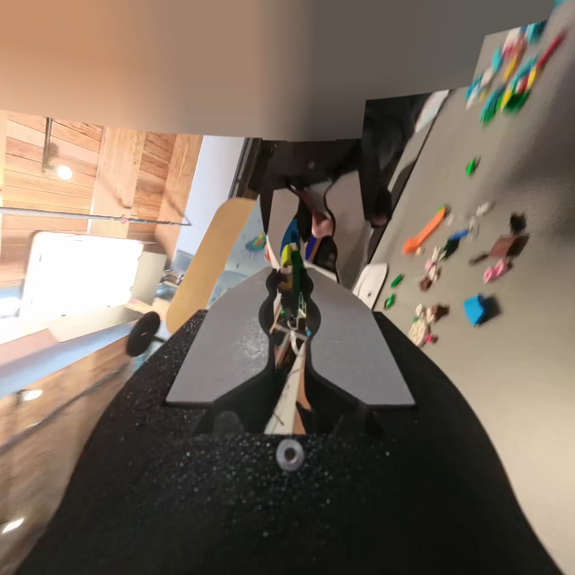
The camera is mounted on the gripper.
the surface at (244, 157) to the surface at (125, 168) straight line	1.78m
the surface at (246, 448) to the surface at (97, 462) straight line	0.03m
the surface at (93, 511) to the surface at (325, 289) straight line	0.09m
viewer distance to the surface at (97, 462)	0.05m
